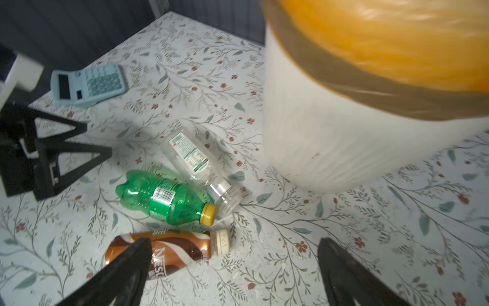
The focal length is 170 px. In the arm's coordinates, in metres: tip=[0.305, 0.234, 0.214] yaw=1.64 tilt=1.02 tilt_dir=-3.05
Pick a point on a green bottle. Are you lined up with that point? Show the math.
Green bottle: pixel (160, 196)
Spot straight below the gripper: (238, 256)
Offset right in the picture ≈ -0.112 m
Offset up in the picture ≈ 0.070 m
Picture right, in the arm's axes = (cos(yaw), sin(yaw)) = (cos(1.64), sin(1.64)) = (-0.069, 0.998)
Picture up, in the arm's axes = (-sin(yaw), cos(yaw)) = (-0.998, -0.069)
Move = offset right · picture right + offset up · picture up = -0.112 · (-0.069, 0.998) + 0.070 · (-0.998, -0.069) = (-0.062, -0.117) m
Goal = tip + move = (0.305, 0.234) + (-0.062, -0.117) = (0.243, 0.117) m
Distance to move = √((-0.062)² + (-0.117)²) = 0.132 m
Lined up (within 0.02 m)? 0.132 ≥ 0.02, so no
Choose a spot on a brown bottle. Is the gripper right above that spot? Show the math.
Brown bottle: pixel (179, 247)
Spot straight below the gripper: (238, 256)
Offset right in the picture ≈ -0.080 m
Offset up in the picture ≈ 0.009 m
Picture right, in the arm's axes = (cos(yaw), sin(yaw)) = (cos(1.64), sin(1.64)) = (-0.069, 0.998)
Picture up, in the arm's axes = (-sin(yaw), cos(yaw)) = (-0.998, -0.069)
Move = offset right · picture right + offset up · picture up = -0.080 · (-0.069, 0.998) + 0.009 · (-0.998, -0.069) = (-0.003, -0.080) m
Goal = tip + move = (0.305, 0.234) + (-0.003, -0.080) = (0.302, 0.154) m
Distance to move = √((-0.003)² + (-0.080)²) = 0.080 m
Lined up (within 0.02 m)? 0.080 ≥ 0.02, so no
